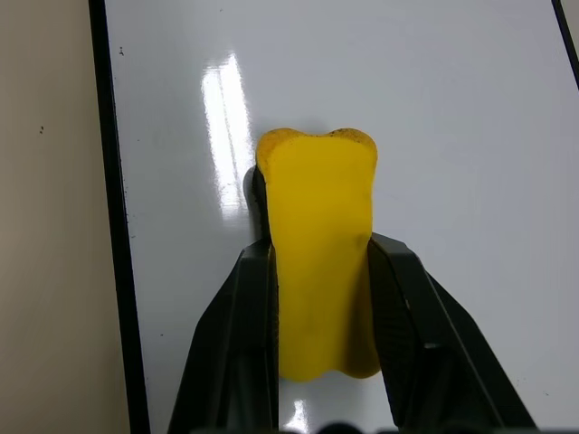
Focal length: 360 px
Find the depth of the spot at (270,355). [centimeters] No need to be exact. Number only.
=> 6
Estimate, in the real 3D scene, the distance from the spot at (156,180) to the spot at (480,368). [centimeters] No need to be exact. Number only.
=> 9
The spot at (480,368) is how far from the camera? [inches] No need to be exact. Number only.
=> 2
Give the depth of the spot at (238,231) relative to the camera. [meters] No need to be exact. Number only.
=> 0.10
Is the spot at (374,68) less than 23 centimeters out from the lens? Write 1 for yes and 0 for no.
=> 1
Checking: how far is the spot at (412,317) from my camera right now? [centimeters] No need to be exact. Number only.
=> 7
